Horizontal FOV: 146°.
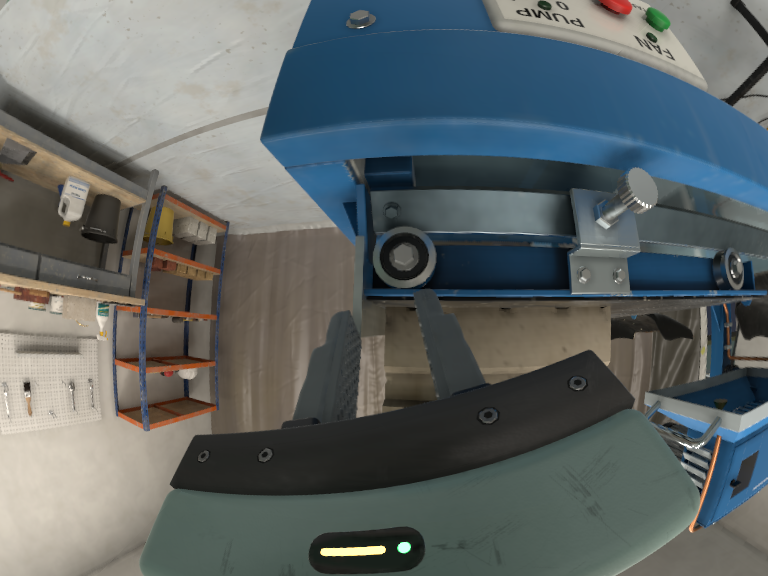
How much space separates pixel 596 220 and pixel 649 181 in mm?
46

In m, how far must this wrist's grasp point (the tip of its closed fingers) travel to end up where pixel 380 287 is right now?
0.065

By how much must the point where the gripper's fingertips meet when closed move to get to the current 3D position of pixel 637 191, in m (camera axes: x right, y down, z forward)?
(0.124, -0.063, -0.046)

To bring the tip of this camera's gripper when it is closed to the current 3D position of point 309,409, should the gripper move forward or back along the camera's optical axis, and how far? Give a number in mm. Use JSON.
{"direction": "back", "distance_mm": 64}

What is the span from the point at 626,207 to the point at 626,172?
0.022 metres

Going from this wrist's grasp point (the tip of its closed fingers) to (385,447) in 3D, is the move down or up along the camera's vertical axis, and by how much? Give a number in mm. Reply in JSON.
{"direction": "down", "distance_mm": 17}

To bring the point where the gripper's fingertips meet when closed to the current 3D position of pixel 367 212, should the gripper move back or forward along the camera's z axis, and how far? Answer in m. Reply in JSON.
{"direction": "forward", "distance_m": 0.040}

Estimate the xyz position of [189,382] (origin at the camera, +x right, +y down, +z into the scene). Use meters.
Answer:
(-1.977, 0.961, 2.511)

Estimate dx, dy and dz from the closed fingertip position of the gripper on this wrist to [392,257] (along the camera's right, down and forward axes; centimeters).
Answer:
(0.4, -3.5, 4.1)

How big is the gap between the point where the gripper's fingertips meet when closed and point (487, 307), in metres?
0.111

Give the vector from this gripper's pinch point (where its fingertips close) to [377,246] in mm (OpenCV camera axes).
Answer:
(-5, -42, 44)

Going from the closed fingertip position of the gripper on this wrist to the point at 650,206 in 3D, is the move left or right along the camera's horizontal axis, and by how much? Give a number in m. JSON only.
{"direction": "right", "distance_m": 0.132}

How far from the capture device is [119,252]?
172.0cm

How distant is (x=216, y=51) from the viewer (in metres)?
0.744

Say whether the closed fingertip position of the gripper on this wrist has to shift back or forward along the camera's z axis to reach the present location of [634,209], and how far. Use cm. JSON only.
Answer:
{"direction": "back", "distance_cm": 4.0}

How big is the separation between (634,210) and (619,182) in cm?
1.6

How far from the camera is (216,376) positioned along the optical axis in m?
2.386

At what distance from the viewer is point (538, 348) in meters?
0.216

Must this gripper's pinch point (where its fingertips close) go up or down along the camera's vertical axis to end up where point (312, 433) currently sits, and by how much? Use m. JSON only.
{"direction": "down", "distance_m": 0.019}

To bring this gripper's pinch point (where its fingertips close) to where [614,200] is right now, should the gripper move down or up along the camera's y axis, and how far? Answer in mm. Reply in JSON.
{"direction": "up", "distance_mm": 64}
